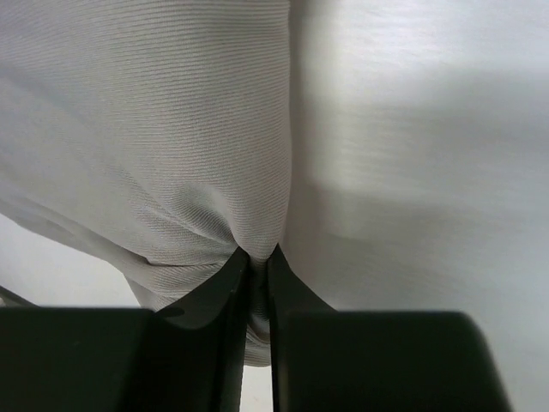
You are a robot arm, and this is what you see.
How far does the grey fabric at (197, 154) sit from the spot at (304, 82)? A rough figure will do.
Answer:
5 centimetres
What is the depth value of the grey fabric at (197, 154)? A rough figure will do.
Answer:
13 centimetres
Give an estimate of the distance between the spot at (221, 106) and the spot at (362, 258). A rough figure will do.
Answer:
9 centimetres
checking depth order, the spot at (328, 153) or the spot at (362, 43) nearer the camera?
Answer:
the spot at (362, 43)
